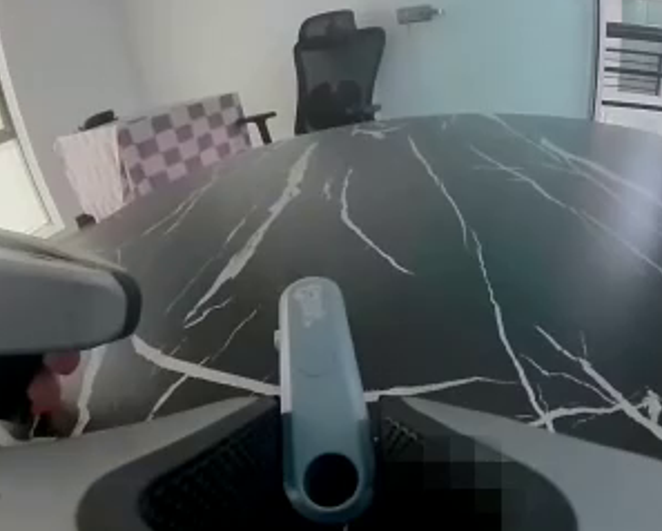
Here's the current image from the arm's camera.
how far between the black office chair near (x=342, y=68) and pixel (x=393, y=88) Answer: 28.8 centimetres
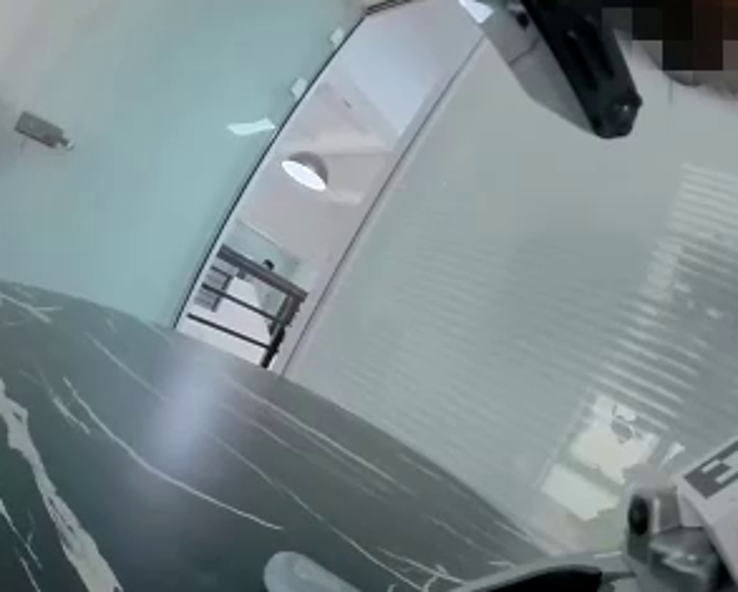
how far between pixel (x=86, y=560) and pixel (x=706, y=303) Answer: 77.7 centimetres
